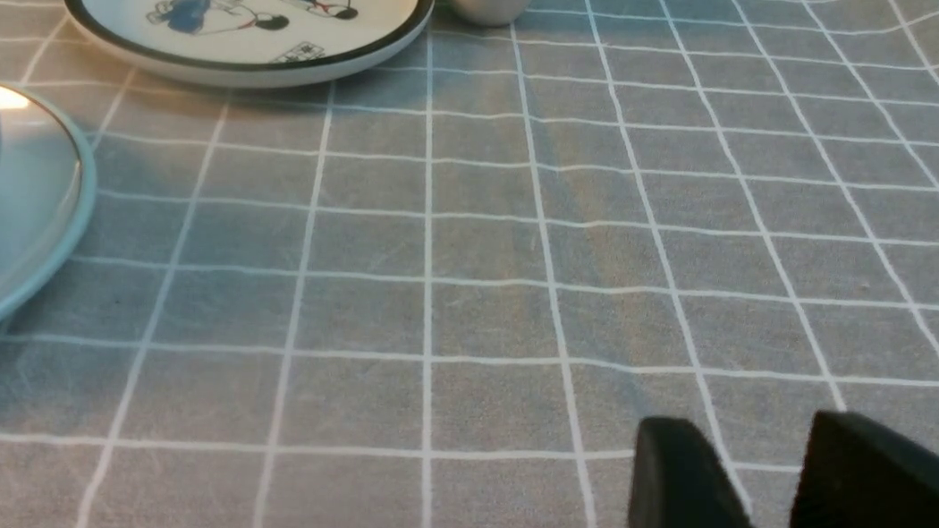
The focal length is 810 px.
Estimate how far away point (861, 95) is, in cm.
44.7
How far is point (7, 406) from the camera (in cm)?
25.9
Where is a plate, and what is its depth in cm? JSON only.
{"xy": [229, 5], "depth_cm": 44.8}
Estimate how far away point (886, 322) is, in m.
0.322
